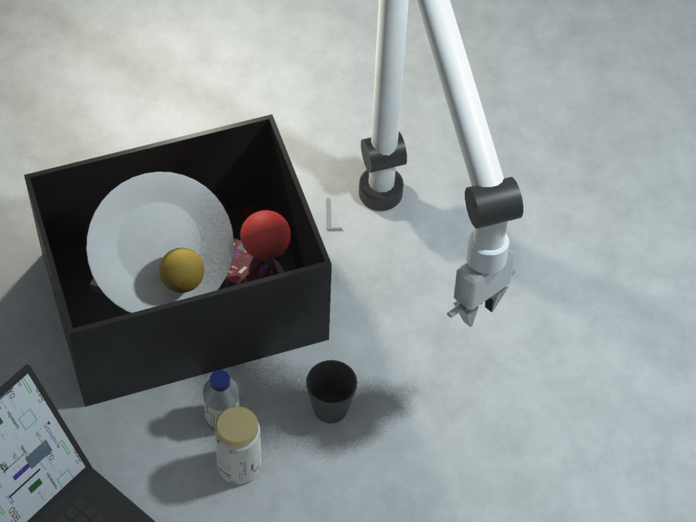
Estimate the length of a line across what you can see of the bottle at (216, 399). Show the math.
Actual size ≈ 5.3 cm
Edges: (203, 401), (239, 398)
Size in the image = √((239 − 203)² + (401 − 398)²) = 36 px
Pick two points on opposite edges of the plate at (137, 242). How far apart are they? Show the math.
Actual size ≈ 22.2 cm
Edges: (87, 256), (228, 219)
Size in the image = √((228 − 87)² + (256 − 219)²) = 146 px
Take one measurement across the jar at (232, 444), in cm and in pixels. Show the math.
Actual size ≈ 6.7 cm
Edges: (215, 446), (260, 443)
Size in the image = √((260 − 215)² + (446 − 443)²) = 45 px
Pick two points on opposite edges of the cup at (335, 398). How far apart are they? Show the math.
Actual size ≈ 9.3 cm
Edges: (325, 361), (342, 419)
Size in the image = √((342 − 325)² + (419 − 361)²) = 60 px
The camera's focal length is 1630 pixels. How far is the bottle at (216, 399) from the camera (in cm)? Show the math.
Depth = focal length × actual size / size in the image = 1630 × 5.3 / 36 = 240.0 cm
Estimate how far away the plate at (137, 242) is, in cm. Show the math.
Depth = focal length × actual size / size in the image = 1630 × 22.2 / 146 = 247.8 cm
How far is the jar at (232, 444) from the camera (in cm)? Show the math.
Depth = focal length × actual size / size in the image = 1630 × 6.7 / 45 = 242.7 cm
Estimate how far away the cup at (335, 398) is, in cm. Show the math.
Depth = focal length × actual size / size in the image = 1630 × 9.3 / 60 = 252.7 cm
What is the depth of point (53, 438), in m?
2.395
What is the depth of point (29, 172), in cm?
277.7
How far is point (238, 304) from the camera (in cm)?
243.2
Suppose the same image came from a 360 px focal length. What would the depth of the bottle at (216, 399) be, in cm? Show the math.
Depth = focal length × actual size / size in the image = 360 × 5.3 / 36 = 53.0 cm
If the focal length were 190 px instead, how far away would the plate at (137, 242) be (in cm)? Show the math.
Depth = focal length × actual size / size in the image = 190 × 22.2 / 146 = 28.9 cm
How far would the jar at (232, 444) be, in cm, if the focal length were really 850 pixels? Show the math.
Depth = focal length × actual size / size in the image = 850 × 6.7 / 45 = 126.6 cm
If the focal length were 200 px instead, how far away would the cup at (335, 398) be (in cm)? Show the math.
Depth = focal length × actual size / size in the image = 200 × 9.3 / 60 = 31.0 cm
